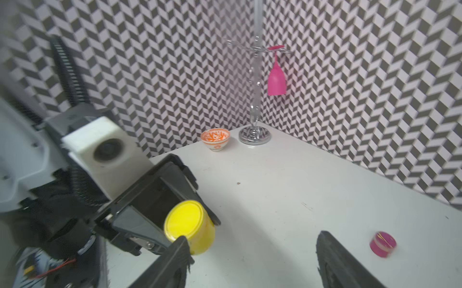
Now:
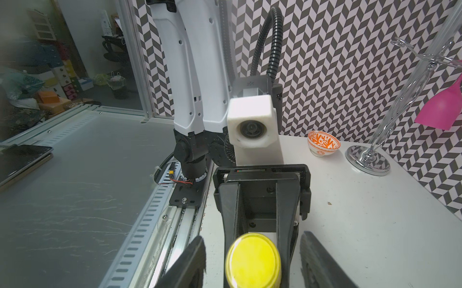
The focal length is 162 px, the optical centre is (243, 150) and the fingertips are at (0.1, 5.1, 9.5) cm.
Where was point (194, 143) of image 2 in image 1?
[41, 210]
